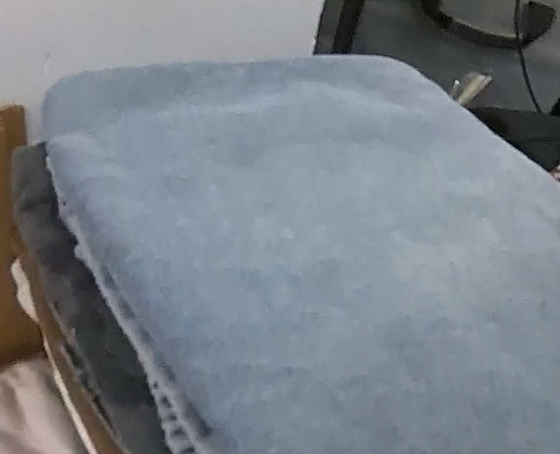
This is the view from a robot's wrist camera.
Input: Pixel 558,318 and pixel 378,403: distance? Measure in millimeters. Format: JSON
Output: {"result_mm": 93}
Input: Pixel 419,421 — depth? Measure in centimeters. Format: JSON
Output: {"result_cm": 16.6}
